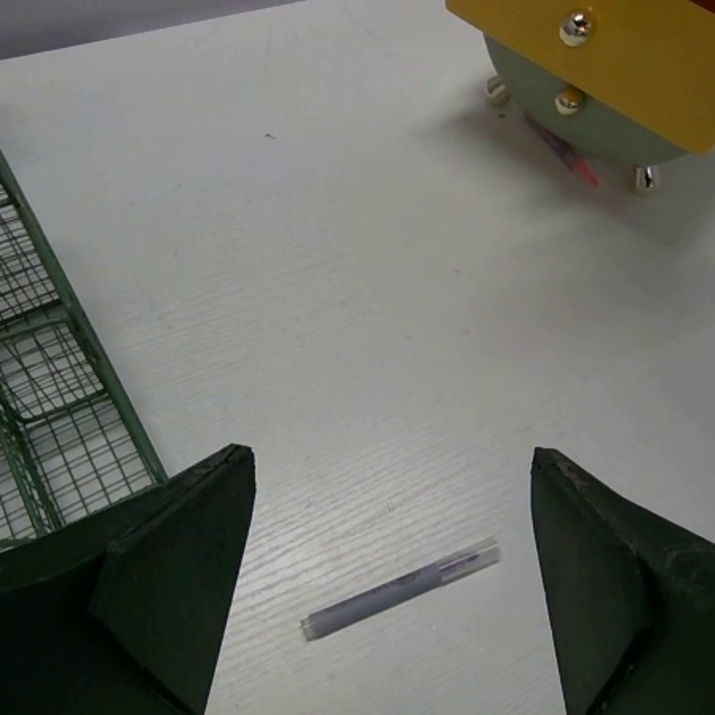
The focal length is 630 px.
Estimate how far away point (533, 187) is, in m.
0.518
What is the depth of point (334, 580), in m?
0.354
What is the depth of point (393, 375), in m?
0.420
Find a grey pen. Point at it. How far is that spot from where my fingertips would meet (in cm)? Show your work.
Where the fingertips would meet: at (389, 460), depth ~ 14.9 cm
Grey pen: at (465, 562), depth ~ 36.6 cm
Forward = object depth - fingertip depth = 36.6 - 14.9 = 21.7 cm
Right of the fingertips ~ 3.6 cm
Down from the fingertips ~ 8.4 cm
Distance = sqrt(forward**2 + right**2 + down**2) = sqrt(21.7**2 + 3.6**2 + 8.4**2) = 23.5 cm
